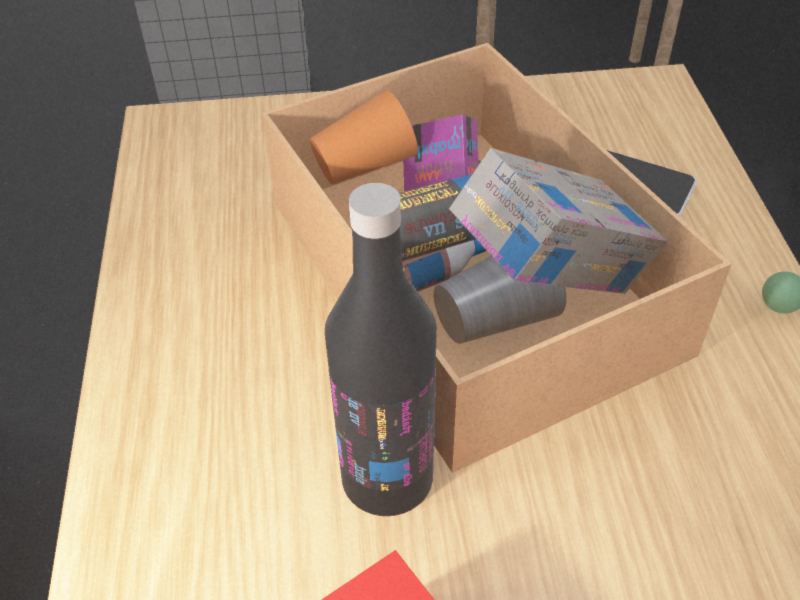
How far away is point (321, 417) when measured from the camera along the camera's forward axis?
2.589 feet

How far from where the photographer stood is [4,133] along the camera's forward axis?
216.9cm

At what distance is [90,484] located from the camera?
2.451 feet

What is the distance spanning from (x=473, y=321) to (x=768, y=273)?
1.065ft

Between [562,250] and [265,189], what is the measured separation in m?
0.41

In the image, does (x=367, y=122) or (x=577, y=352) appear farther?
(x=367, y=122)

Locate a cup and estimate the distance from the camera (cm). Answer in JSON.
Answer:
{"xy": [365, 139], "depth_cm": 85.2}

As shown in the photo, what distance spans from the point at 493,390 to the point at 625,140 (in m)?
0.47

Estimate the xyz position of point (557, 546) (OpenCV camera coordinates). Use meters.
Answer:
(0.122, 0.192, 0.704)

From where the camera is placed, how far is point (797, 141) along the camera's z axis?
2105mm

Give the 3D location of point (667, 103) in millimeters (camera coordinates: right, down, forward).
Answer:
(323, -237, 1093)

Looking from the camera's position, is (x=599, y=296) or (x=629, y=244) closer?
(x=629, y=244)

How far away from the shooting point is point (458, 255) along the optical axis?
0.86 metres

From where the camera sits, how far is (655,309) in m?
0.73

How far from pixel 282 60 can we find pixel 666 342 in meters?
1.59

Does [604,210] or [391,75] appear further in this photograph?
[391,75]

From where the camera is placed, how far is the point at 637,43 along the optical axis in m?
2.29

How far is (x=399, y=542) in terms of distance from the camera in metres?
0.71
